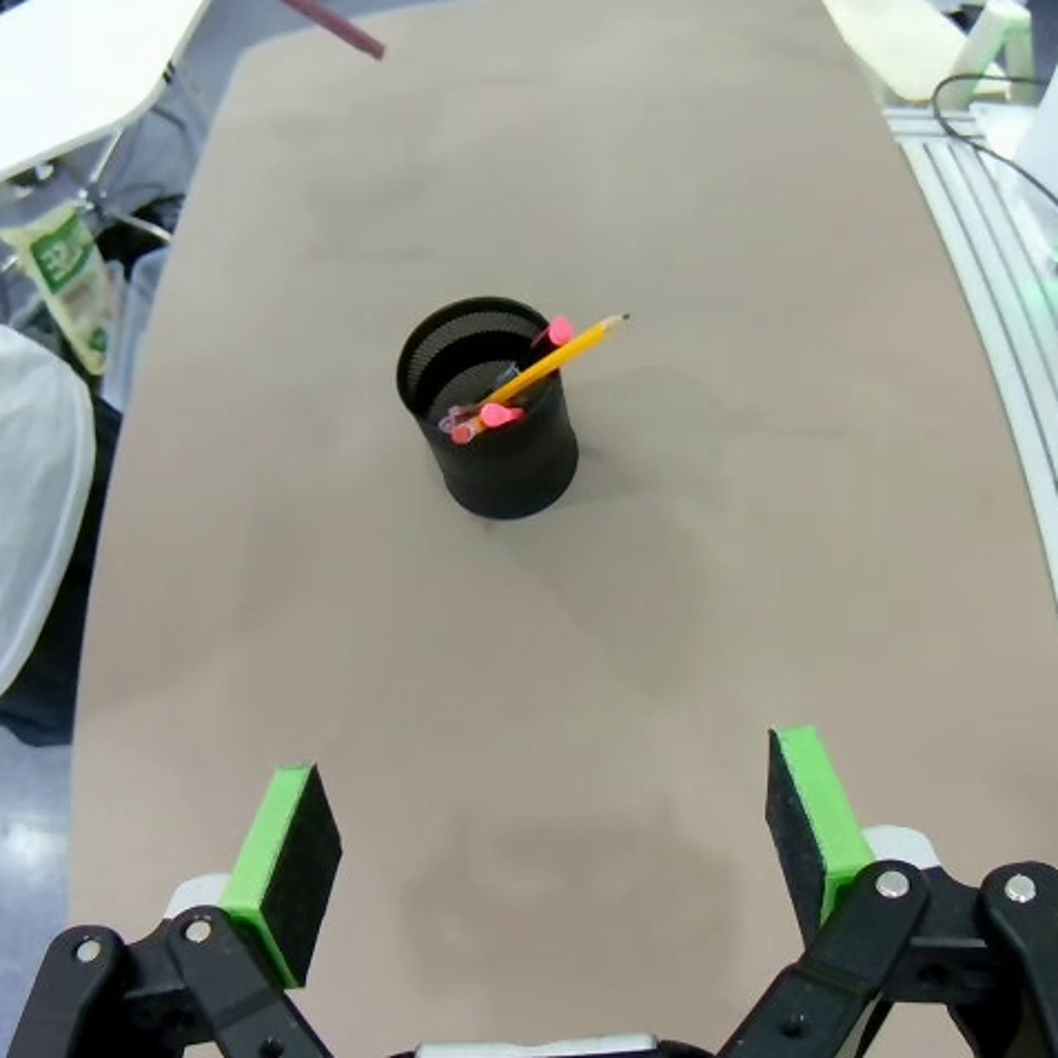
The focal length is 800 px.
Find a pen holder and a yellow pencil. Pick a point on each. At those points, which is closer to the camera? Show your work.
Pen holder: pixel (511, 471), depth ≈ 41.5 cm
Yellow pencil: pixel (511, 387), depth ≈ 36.1 cm
Compare the depths: 36.1 < 41.5
Closer to the camera: yellow pencil
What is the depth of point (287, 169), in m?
0.613
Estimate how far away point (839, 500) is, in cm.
44.0
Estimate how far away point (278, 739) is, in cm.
43.2
